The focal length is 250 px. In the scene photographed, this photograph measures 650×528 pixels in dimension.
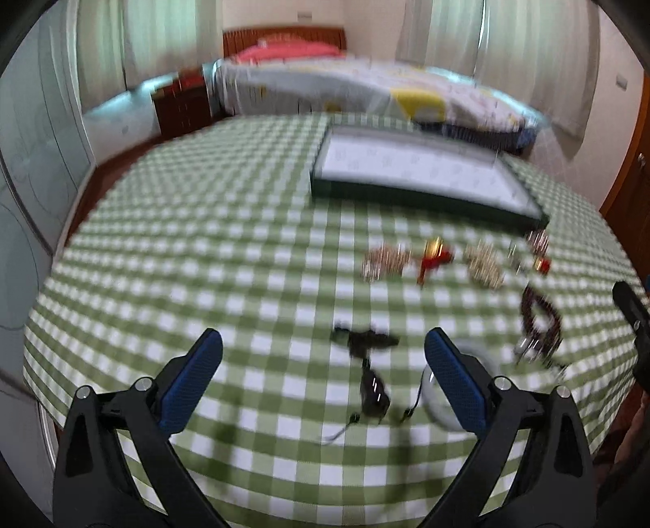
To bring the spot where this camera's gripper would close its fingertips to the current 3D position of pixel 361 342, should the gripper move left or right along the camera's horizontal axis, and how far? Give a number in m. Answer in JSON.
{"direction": "right", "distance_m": 0.027}

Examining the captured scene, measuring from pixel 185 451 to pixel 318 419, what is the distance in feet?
0.317

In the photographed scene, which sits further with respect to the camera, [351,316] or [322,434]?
[351,316]

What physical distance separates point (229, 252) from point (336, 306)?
0.115 m

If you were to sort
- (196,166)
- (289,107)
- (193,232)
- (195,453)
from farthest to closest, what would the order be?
1. (289,107)
2. (196,166)
3. (193,232)
4. (195,453)

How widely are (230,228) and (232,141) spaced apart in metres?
0.261

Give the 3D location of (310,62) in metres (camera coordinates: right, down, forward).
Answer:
(-0.085, -1.238, 1.178)

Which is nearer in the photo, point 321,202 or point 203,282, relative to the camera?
point 203,282

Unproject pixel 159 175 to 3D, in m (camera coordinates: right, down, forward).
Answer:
(-0.282, -0.148, 0.341)

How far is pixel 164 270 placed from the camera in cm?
21.0

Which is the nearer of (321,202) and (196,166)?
(321,202)

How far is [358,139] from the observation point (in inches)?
16.03

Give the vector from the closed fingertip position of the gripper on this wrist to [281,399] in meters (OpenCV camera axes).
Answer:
(-0.028, 0.055, 0.015)

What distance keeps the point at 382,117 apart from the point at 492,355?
23.29 inches

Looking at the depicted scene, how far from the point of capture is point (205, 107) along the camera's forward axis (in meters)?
1.601

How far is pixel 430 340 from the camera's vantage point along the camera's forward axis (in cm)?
10.3

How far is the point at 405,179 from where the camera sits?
32.1 cm

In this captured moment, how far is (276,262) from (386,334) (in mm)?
114

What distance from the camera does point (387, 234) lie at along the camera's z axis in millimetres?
250

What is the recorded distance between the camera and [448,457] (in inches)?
4.47

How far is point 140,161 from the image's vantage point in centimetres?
39.0

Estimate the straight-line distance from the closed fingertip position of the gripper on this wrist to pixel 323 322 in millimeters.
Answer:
55

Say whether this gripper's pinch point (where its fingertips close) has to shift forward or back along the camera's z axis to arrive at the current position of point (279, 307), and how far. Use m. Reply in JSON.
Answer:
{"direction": "forward", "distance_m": 0.061}

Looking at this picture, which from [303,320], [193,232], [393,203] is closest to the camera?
[303,320]

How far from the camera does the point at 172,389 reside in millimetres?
64

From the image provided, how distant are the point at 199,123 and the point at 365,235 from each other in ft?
6.964

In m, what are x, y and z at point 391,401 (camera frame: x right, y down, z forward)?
(0.045, 0.093, 0.144)
